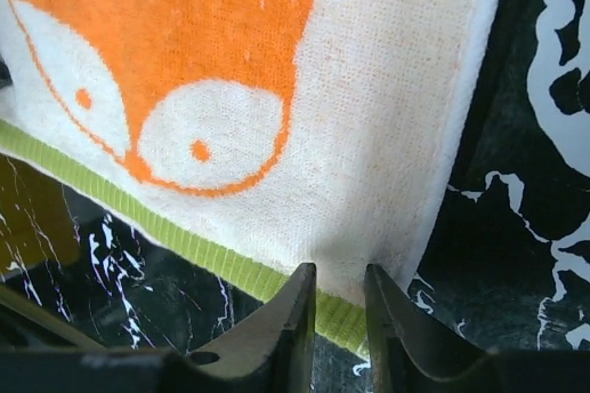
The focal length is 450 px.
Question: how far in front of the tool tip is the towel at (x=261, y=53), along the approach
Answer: 46 millimeters

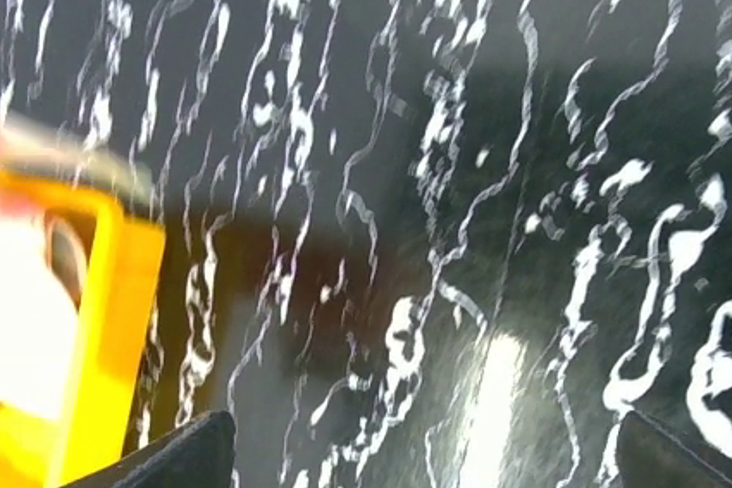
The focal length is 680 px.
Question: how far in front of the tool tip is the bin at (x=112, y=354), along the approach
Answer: 206 millimeters

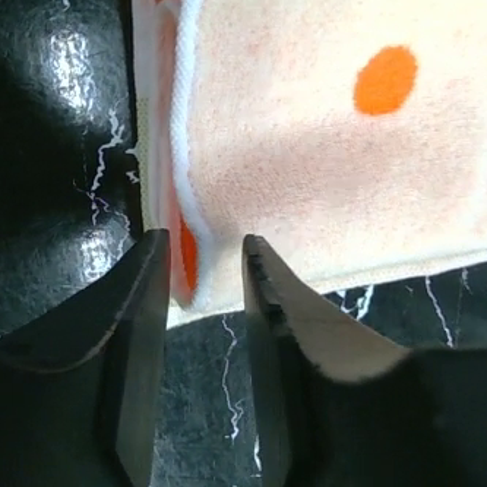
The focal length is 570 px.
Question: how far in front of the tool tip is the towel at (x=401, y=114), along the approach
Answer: 53 millimeters

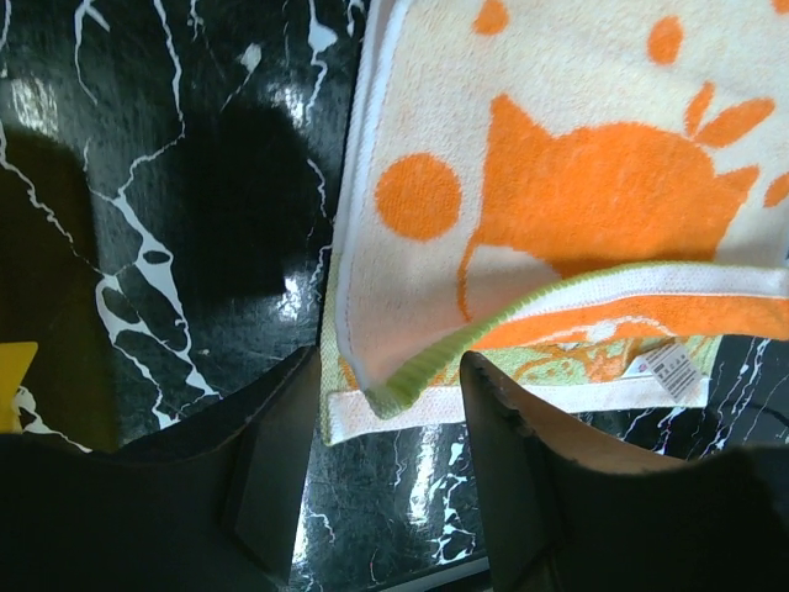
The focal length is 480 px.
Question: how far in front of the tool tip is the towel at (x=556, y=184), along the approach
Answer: 70 millimeters

